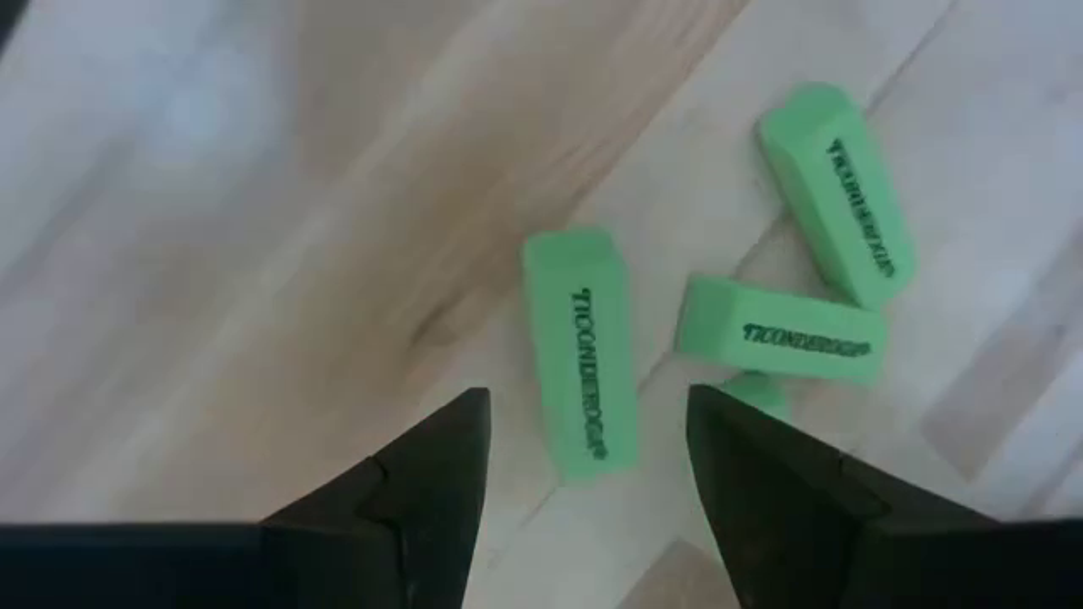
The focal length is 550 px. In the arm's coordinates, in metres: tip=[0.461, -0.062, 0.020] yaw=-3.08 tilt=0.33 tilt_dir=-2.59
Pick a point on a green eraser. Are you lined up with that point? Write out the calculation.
Green eraser: pixel (818, 142)
Where the gripper would land: (564, 376)
Error right in the image ≈ 0.063 m
Error up in the image ≈ 0.054 m
Image right, in the arm's axes = (cos(yaw), sin(yaw)) = (cos(-3.08), sin(-3.08)) = (-0.998, -0.062)
Image up, in the arm's axes = (-sin(yaw), cos(yaw)) = (0.062, -0.998)
Move = error right × image right + error up × image up = 0.063 × (-0.998, -0.062) + 0.054 × (0.062, -0.998) = (-0.060, -0.058) m
New position = tip + move = (0.461, -0.062) + (-0.060, -0.058) = (0.401, -0.120) m
Length of the move = √((-0.060)² + (-0.058)²) = 0.083 m
Lined up (within 0.02 m)? 0.083 ≥ 0.02, so no
